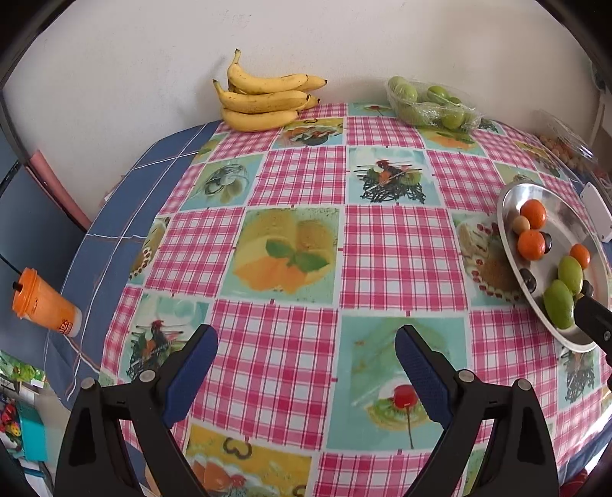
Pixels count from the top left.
Is it pixel (409, 175) or pixel (178, 171) that's closer to the camera?
Pixel (409, 175)
Tell me the distance from the viewpoint to pixel (140, 231). (Unit: cm)
31.6 cm
Roughly how far is pixel (178, 171) from pixel (409, 175) in the actual scene (cm)?
41.1 cm
Estimate the distance between the camera and pixel (109, 204). (Unit: cm)
40.8 cm
In the actual world, pixel (109, 204) is how far from pixel (207, 450) (cm)?
55.9 cm
Okay, pixel (329, 190) versus pixel (207, 450): which one's closer to the camera?
Pixel (207, 450)
What distance is there between pixel (120, 188) and pixel (140, 231) (cm)?
26.2 cm
Is pixel (120, 188) less than 80 cm out from the lens?
Yes
